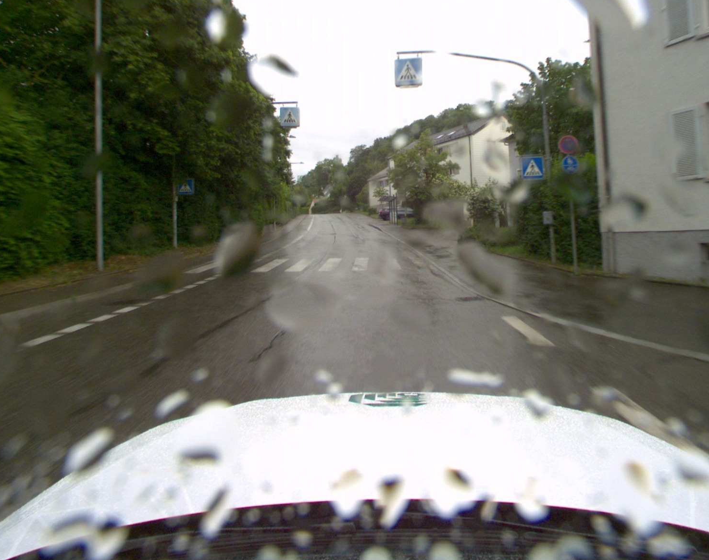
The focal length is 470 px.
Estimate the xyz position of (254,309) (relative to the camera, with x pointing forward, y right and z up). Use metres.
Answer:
(8.07, -1.66, -0.46)

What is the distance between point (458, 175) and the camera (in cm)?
5571

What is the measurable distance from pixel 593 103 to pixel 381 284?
6.46 m

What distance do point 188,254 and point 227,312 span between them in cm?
1148

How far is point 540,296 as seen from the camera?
834 centimetres

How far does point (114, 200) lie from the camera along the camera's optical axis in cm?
1439

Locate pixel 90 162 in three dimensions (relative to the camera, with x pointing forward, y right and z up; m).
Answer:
(13.16, -7.35, 3.28)

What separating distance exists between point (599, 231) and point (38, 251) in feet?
42.1

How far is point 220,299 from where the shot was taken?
931cm

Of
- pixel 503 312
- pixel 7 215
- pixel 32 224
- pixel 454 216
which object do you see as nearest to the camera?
pixel 503 312

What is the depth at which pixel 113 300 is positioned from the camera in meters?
9.67

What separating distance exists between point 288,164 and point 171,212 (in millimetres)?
20023

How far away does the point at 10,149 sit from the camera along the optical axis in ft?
32.1

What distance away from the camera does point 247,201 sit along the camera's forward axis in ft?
87.5

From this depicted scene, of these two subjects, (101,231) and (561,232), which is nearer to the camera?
(561,232)

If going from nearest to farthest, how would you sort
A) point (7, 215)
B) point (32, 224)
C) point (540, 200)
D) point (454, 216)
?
1. point (7, 215)
2. point (32, 224)
3. point (540, 200)
4. point (454, 216)

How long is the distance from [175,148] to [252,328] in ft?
37.8

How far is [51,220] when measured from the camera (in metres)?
11.4

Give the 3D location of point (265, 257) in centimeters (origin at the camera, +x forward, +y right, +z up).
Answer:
(1817, -337, 92)

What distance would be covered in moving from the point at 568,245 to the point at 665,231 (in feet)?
7.94

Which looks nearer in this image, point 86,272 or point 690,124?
point 690,124

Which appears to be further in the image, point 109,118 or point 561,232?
point 109,118

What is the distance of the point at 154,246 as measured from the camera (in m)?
17.2
